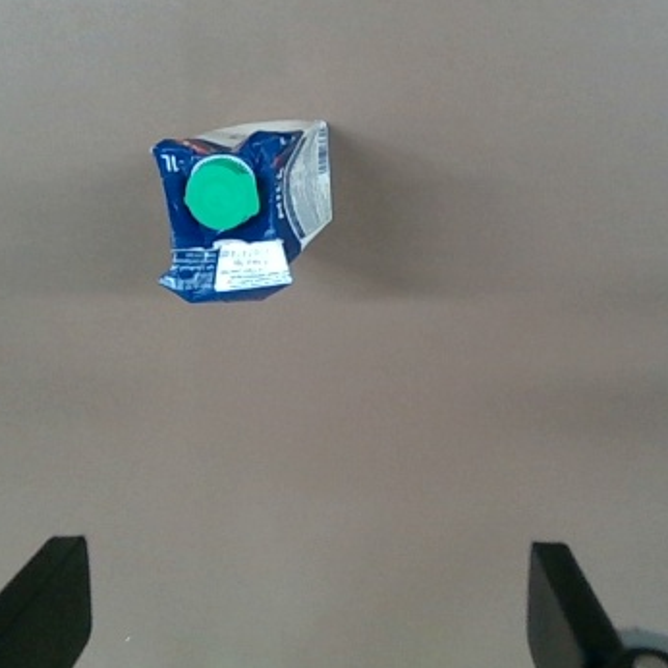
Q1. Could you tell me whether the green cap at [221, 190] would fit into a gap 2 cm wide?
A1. no

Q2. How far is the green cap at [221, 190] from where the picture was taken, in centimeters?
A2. It's 33.7 cm away.

